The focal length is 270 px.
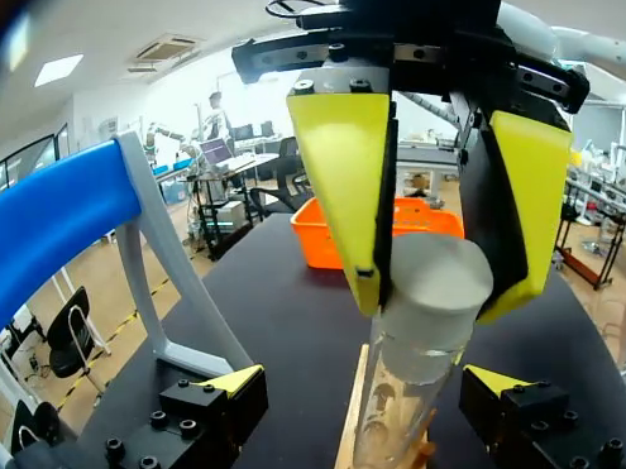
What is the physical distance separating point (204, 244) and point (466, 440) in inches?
107.09

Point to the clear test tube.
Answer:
(415, 373)

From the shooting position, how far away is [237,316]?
1.213 ft

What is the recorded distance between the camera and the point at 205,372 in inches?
10.47

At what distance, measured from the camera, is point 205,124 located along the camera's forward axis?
282.7cm

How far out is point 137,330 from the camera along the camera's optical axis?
1469 millimetres

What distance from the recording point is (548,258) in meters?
0.052

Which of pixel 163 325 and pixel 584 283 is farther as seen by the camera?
pixel 584 283

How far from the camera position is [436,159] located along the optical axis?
62.47 inches

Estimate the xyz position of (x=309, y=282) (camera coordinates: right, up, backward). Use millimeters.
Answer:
(-7, -77, -427)

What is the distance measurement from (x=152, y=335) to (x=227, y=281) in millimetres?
192

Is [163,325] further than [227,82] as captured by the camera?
No

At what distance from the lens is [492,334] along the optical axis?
0.271m

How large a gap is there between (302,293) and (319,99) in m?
0.348

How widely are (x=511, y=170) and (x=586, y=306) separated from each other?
215.2 cm

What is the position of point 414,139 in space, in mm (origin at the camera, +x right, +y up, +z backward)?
(1309, 1332, -3317)

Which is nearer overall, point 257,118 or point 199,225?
point 199,225

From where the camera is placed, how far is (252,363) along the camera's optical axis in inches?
10.16
